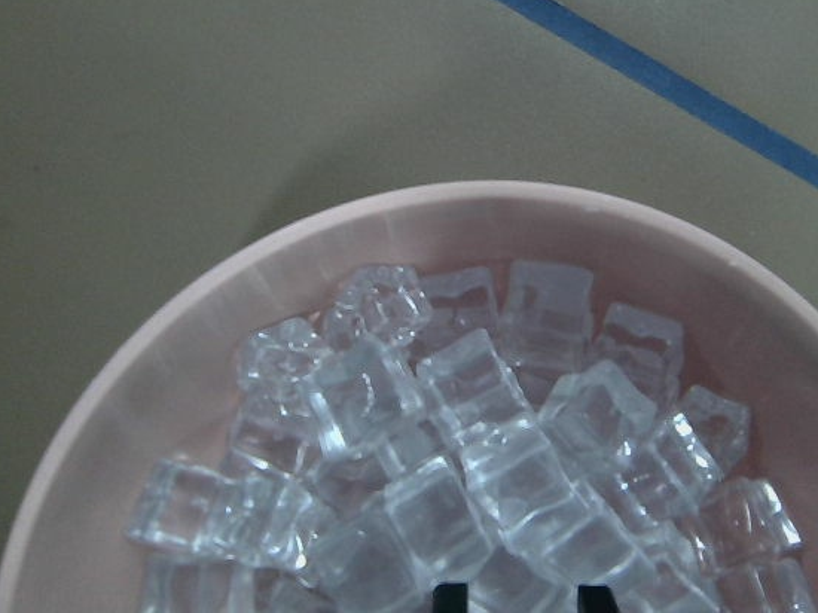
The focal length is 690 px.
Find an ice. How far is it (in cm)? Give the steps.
Pixel: (381, 301)
Edge pixels: (329, 309), (427, 303)
Span in the image = sqrt((427 - 329)^2 + (309 - 303)^2) = 98 px
Real span ≈ 2.7 cm
Distance from the camera = focal length * real span / span in the image = 690 * 2.7 / 98 = 19.0 cm
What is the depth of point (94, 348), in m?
0.232
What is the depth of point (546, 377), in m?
0.187
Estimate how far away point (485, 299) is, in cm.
19.1
